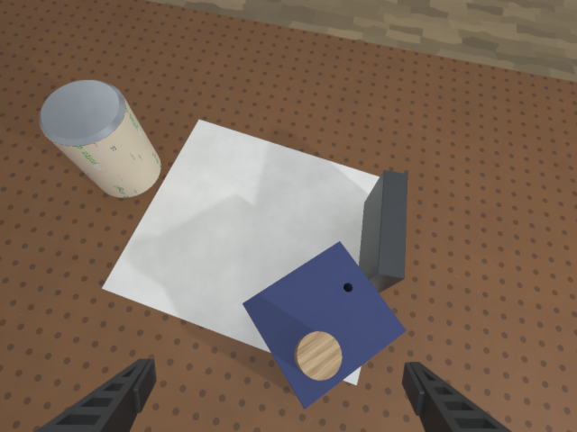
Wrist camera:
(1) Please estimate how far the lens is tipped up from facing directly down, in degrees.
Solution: 23 deg
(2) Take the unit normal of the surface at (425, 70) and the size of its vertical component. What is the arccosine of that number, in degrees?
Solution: 0 deg
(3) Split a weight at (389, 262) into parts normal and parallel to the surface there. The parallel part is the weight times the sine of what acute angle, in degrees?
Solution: 0 deg
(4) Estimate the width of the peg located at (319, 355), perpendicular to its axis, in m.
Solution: 0.032 m
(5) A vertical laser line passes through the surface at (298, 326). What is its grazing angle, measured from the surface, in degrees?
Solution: 90 deg
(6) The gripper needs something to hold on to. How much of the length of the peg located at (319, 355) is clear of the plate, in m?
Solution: 0.031 m
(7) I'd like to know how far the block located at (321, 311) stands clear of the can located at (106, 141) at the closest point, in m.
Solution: 0.182 m
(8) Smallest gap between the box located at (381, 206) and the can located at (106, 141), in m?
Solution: 0.243 m
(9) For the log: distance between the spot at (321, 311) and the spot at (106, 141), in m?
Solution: 0.238 m
